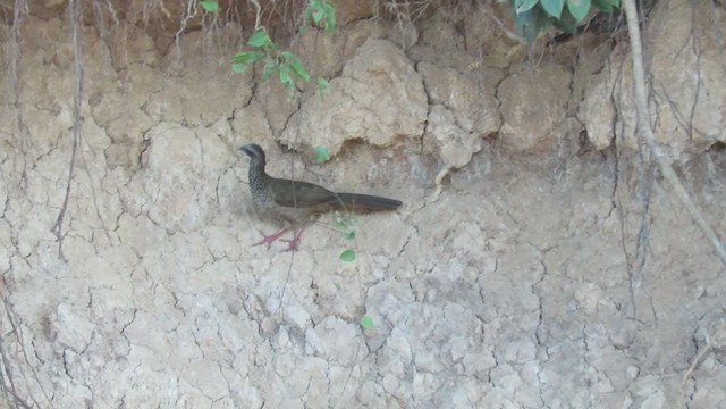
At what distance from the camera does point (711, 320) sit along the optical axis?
4.32 metres

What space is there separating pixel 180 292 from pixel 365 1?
1693 millimetres

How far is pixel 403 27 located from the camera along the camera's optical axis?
5.11 m

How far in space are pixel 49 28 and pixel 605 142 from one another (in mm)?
2730

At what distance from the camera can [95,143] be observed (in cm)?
510

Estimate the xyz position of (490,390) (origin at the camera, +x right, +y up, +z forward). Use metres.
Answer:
(0.55, -0.80, 4.44)

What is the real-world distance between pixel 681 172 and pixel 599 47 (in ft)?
2.36

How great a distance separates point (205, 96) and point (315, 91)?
57 cm

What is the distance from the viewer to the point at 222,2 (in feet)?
16.6

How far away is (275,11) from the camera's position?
5.15m

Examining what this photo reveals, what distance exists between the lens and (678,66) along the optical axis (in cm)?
459

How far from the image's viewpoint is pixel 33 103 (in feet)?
16.4

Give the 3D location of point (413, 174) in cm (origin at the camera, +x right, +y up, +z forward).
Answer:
(26, 15, 522)

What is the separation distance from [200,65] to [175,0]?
37 centimetres

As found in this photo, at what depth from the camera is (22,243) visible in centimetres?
480

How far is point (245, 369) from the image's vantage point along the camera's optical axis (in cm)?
466

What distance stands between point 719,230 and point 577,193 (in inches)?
26.8

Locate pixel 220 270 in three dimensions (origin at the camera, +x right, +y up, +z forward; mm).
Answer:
(-687, -320, 4941)
